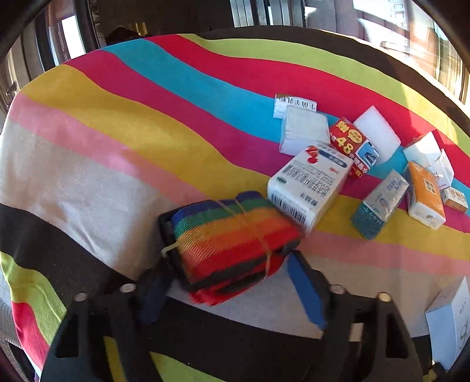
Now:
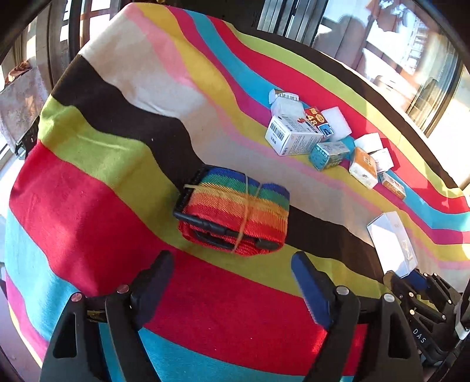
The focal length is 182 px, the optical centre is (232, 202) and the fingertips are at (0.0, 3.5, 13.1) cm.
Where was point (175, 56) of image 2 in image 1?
[90, 135]
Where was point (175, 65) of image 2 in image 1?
[96, 147]
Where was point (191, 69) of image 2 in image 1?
[124, 141]
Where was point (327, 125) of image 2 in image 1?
[368, 145]
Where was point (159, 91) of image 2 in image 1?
[88, 203]
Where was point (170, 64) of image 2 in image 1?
[88, 149]
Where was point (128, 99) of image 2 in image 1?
[60, 226]
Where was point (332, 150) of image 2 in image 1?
[388, 203]
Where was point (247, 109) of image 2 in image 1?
[243, 159]
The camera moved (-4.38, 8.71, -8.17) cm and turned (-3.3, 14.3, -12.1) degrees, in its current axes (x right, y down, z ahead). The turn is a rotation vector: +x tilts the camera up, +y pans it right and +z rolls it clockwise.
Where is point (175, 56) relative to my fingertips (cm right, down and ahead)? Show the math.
In image 1: (90, 135)
Lens distortion: too large to triangulate
Depth by eye ≈ 14.6 cm
Right of the camera ≈ -6.4 cm
Down from the camera ≈ -16.3 cm
Offset = (right, down, depth) − fingertips = (-6.4, -16.3, 14.6) − (0.0, 3.5, 13.1) = (-6.4, -19.8, 1.5) cm
Between the fingers? no
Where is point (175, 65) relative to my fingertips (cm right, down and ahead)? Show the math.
In image 1: (96, 147)
Lens distortion: too large to triangulate
Depth by eye ≈ 15.3 cm
Right of the camera ≈ -6.4 cm
Down from the camera ≈ -15.4 cm
Offset = (right, down, depth) − fingertips = (-6.4, -15.4, 15.3) − (0.0, 3.5, 13.1) = (-6.4, -18.9, 2.2) cm
Between the fingers? no
